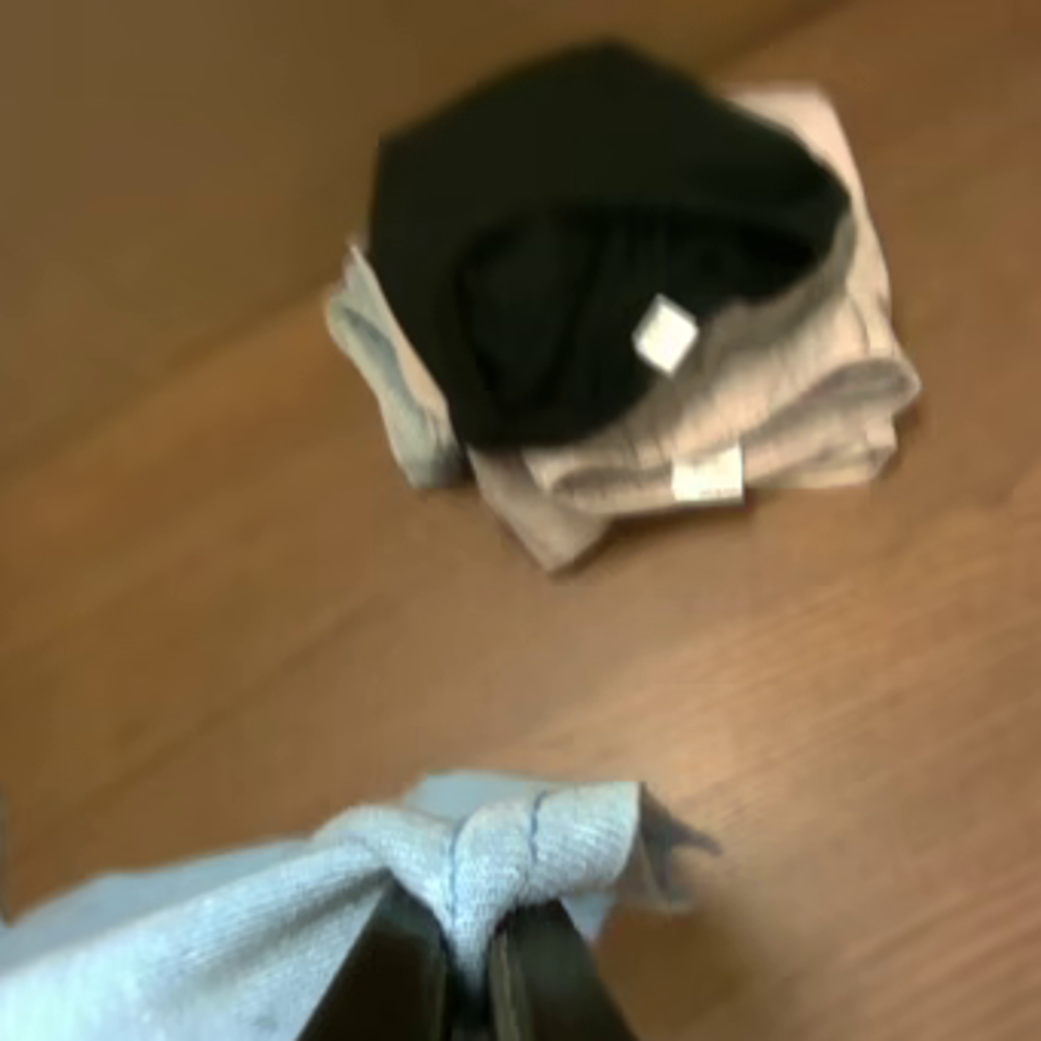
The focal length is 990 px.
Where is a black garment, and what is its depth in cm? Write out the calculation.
Position in the image: (587, 193)
Endpoints: (405, 331), (778, 128)
Span in the image = √((778 − 405)² + (331 − 128)²) = 425 px
Physical span ≈ 21.3 cm
Depth = focal length × physical span / span in the image = 990 × 21.3 / 425 = 49.6 cm
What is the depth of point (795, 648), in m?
0.527
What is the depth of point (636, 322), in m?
0.498
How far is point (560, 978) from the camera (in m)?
0.067
